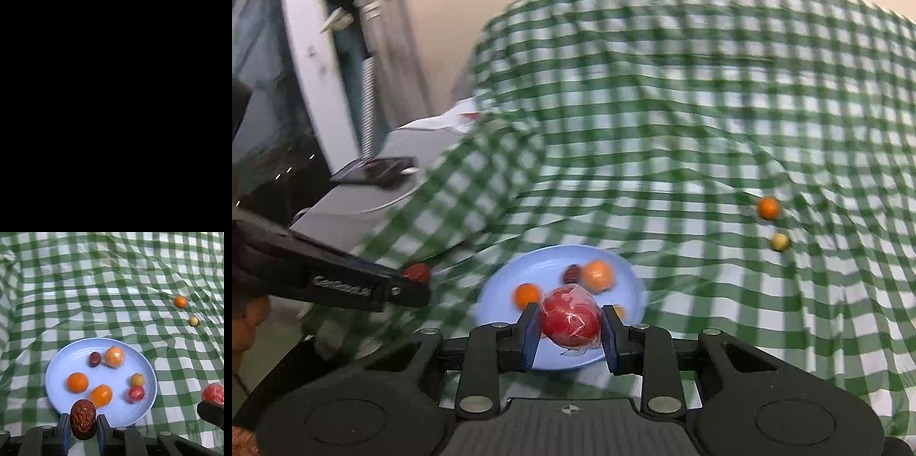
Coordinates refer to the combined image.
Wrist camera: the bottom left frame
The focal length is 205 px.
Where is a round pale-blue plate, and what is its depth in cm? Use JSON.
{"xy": [63, 361], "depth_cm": 39.2}
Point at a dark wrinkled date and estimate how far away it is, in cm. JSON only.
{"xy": [95, 359], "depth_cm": 39.4}
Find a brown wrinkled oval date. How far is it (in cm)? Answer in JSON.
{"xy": [83, 419], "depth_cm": 13.7}
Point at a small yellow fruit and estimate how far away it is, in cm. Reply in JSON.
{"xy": [137, 379], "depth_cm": 36.2}
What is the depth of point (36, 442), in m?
0.09
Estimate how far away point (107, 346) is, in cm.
42.1
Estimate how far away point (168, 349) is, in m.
0.43
